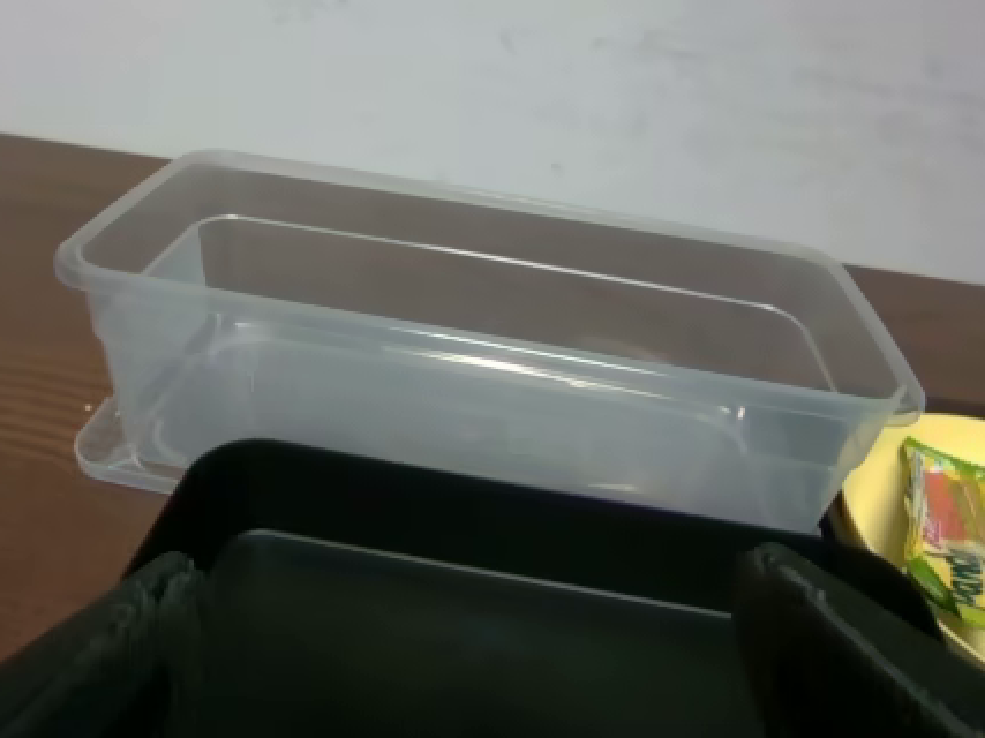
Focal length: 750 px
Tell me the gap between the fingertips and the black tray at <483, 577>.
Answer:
~21.6 cm
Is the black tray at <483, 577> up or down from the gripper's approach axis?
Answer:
down
